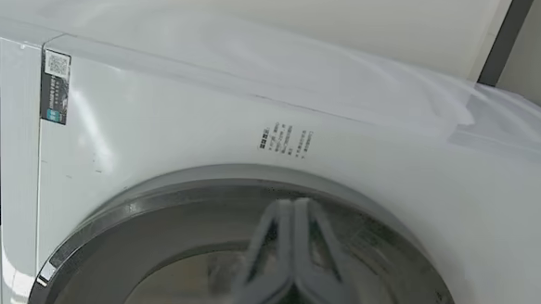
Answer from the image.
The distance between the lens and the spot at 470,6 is 38 in.
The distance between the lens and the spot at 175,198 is 16 in.
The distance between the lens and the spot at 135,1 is 28 in.
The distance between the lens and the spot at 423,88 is 27 in.
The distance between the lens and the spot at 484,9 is 38 in.
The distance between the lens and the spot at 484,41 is 38 in.
